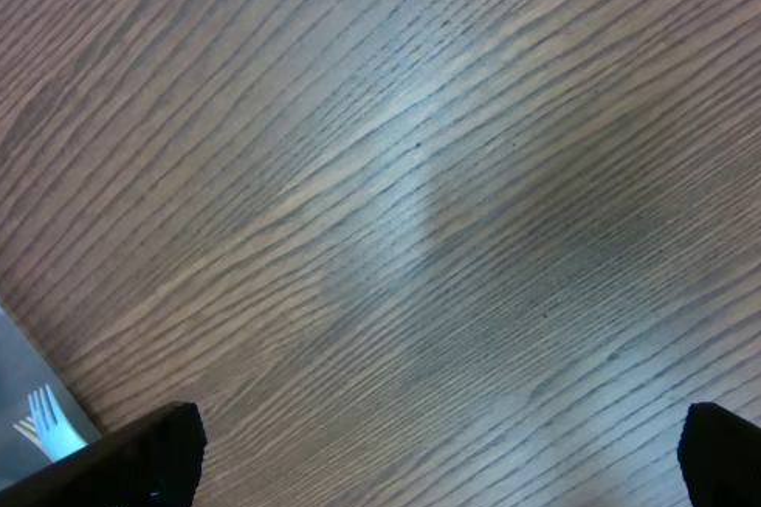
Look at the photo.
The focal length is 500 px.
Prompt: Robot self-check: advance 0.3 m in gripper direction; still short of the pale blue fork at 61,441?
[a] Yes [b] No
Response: b

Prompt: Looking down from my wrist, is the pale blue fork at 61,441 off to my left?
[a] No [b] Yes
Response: b

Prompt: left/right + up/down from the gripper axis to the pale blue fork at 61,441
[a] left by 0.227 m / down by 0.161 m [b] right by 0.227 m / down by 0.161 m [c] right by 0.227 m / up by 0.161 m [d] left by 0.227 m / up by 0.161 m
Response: a

